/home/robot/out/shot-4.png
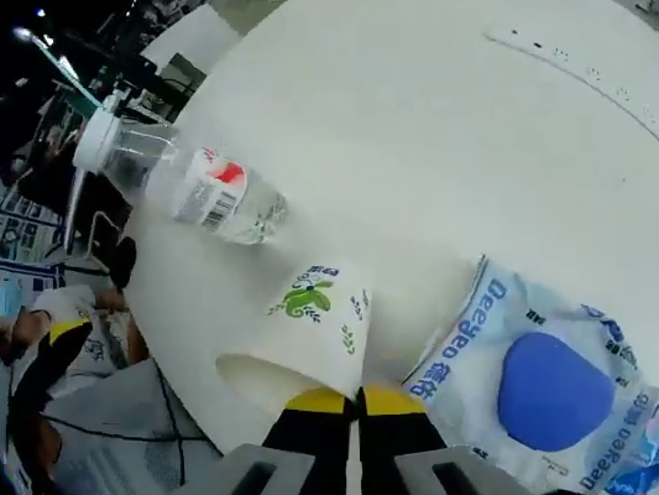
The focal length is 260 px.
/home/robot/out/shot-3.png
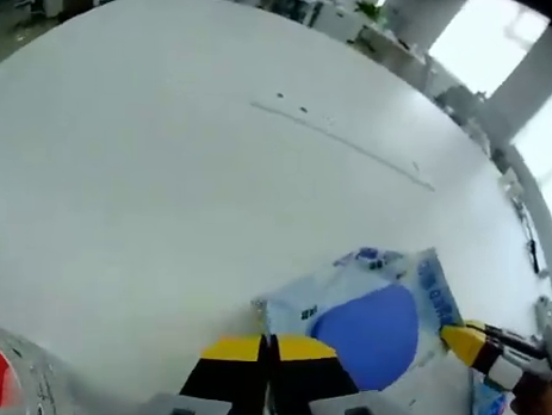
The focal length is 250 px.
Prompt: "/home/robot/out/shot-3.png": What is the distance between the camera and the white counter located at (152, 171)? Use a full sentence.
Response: From the lens, the white counter located at (152, 171) is about 17.1 centimeters away.

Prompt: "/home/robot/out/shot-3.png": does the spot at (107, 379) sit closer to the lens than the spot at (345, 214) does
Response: yep

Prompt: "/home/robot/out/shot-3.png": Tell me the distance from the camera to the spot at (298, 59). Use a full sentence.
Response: The photo places the spot at (298, 59) at a depth of 41.1 centimeters.

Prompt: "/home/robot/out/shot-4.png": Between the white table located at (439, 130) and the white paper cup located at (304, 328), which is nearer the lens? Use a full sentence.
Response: Depth-wise, of the white paper cup located at (304, 328) and the white table located at (439, 130), the nearer is the white paper cup.

